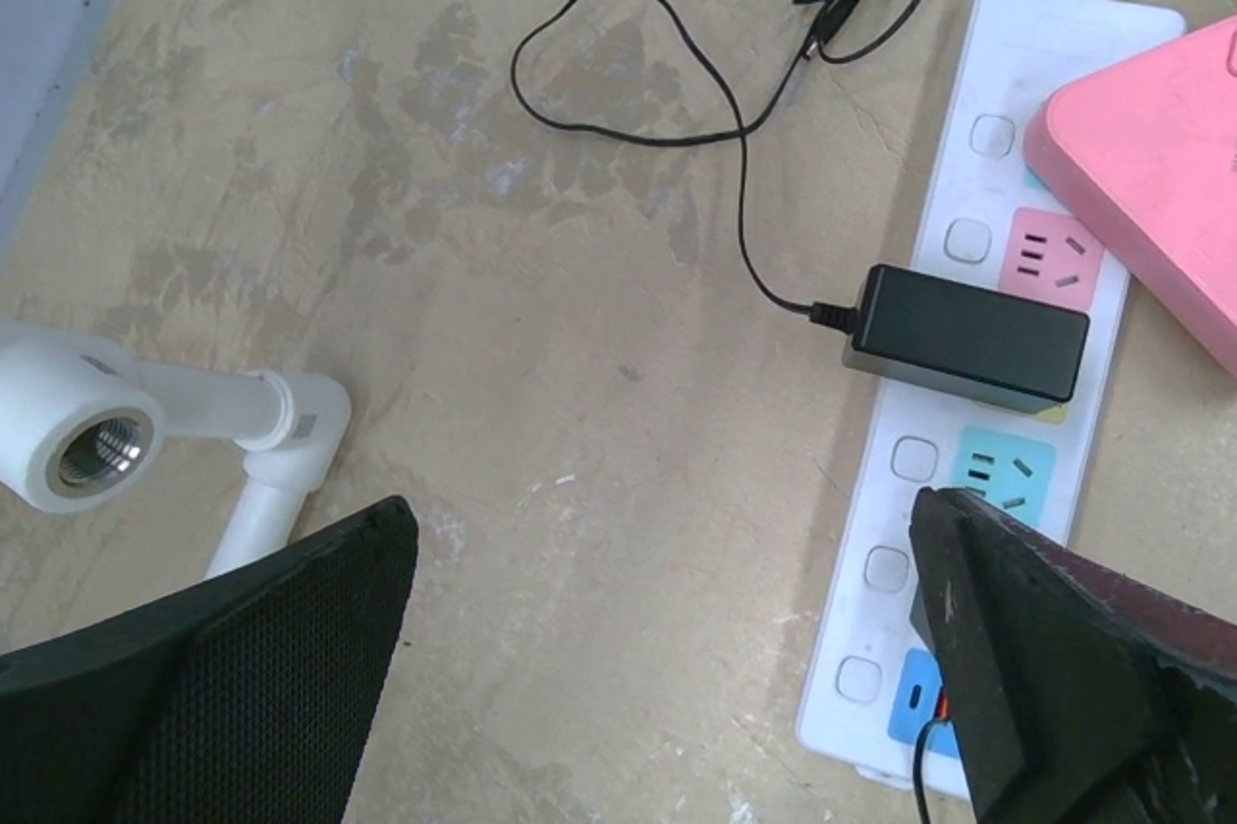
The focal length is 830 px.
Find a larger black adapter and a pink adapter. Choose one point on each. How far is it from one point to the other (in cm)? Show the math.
Larger black adapter: at (950, 336), depth ≈ 26.4 cm
Pink adapter: at (1222, 153), depth ≈ 27.2 cm
Gap in the image plane ≈ 11.1 cm
Depth gap = 27.2 - 26.4 = 0.8 cm
Distance = sqrt(gap in the image plane^2 + depth gap^2) = sqrt(11.1^2 + 0.8^2) = 11.1 cm
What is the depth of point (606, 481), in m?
0.357
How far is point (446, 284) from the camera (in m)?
0.377
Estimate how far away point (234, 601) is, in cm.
9.7
